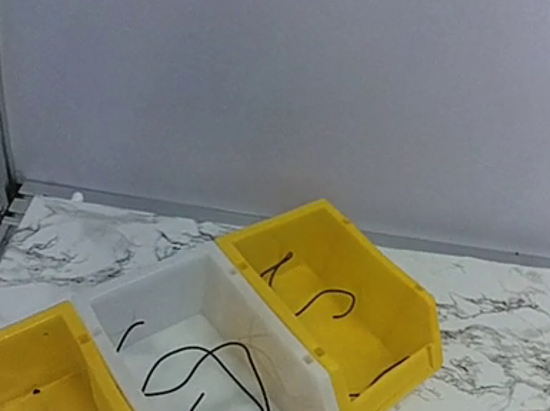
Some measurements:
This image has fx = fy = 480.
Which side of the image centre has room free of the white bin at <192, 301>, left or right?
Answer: Right.
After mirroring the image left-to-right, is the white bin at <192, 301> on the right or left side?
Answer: Right.
